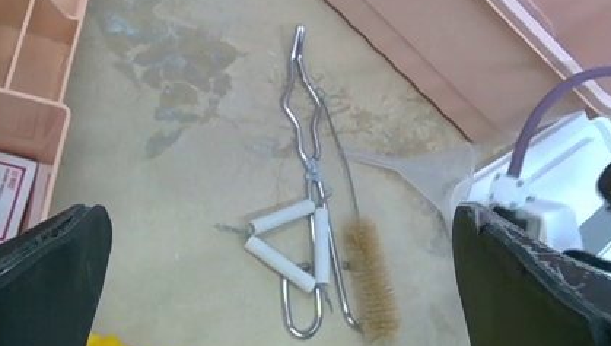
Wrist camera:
Query: How far is the spot at (184, 29) from where the picture was taken, in mm? Use a full sentence.
Result: In camera coordinates, the spot at (184, 29) has a depth of 459 mm.
Query: How far is the spot at (228, 29) from where the picture was taken, in mm? Use a full sentence.
Result: In camera coordinates, the spot at (228, 29) has a depth of 479 mm.
Query: How far is the spot at (322, 304) from where the picture was taken, in mm? Use a full sentence.
Result: In camera coordinates, the spot at (322, 304) has a depth of 448 mm.
Query: How far is the spot at (60, 72) from where the picture was taken, in mm? Use a full sentence.
Result: In camera coordinates, the spot at (60, 72) has a depth of 384 mm.
Query: How far is the spot at (395, 27) from where the picture was taken, in mm? Use a full sentence.
Result: In camera coordinates, the spot at (395, 27) has a depth of 512 mm.
